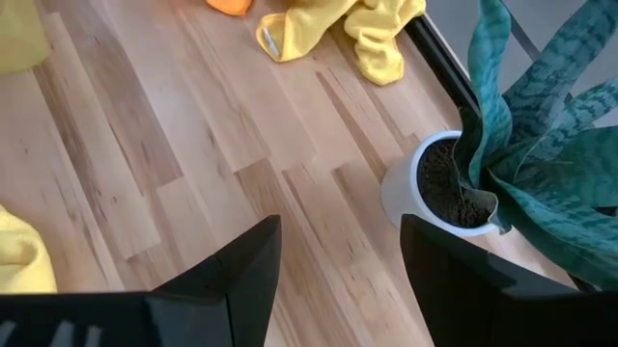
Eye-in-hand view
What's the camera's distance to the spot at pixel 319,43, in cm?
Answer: 38.6 centimetres
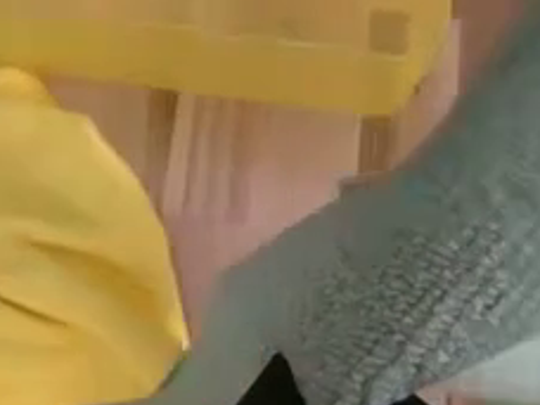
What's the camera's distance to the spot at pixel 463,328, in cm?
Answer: 9.4 centimetres
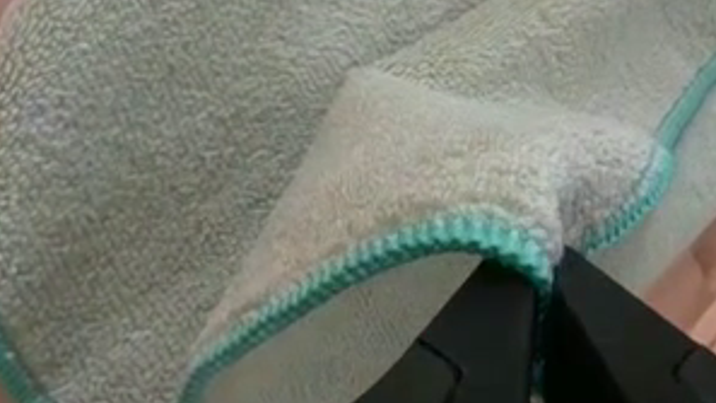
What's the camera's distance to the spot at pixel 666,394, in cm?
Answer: 6.3 centimetres
